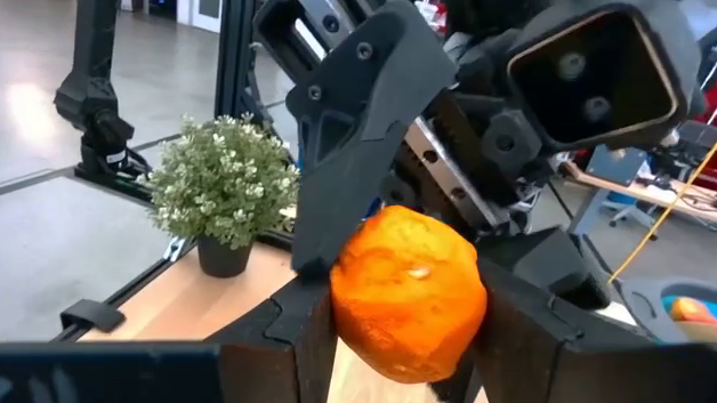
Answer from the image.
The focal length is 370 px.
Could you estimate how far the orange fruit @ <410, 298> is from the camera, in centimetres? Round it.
Approximately 8 cm
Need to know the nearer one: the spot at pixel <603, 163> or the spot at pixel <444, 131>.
The spot at pixel <444, 131>
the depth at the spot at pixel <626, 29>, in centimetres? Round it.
Approximately 11 cm
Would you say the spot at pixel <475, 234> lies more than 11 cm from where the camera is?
Yes
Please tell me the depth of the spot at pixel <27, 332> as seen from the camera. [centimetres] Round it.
Approximately 127 cm
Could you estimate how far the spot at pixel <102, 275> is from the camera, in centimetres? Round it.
Approximately 157 cm
